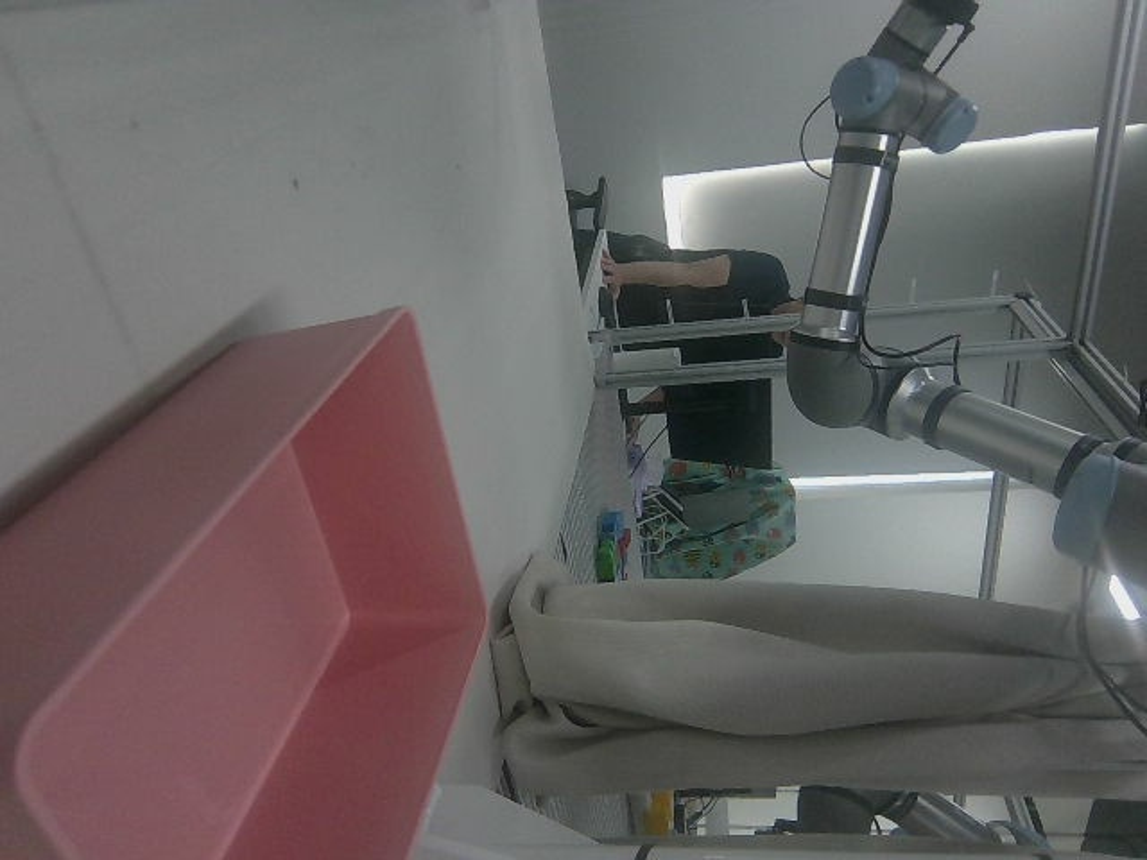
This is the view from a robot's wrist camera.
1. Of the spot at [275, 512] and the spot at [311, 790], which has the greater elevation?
The spot at [311, 790]
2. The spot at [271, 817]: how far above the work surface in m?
About 0.018 m
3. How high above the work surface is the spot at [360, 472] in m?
About 0.042 m
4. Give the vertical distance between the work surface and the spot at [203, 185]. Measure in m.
About 0.000 m
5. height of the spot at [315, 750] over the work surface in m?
About 0.024 m
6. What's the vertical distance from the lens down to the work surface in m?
About 0.279 m
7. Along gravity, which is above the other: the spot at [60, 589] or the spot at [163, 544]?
The spot at [163, 544]
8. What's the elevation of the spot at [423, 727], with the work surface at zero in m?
About 0.086 m
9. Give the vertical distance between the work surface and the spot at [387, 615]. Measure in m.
About 0.030 m
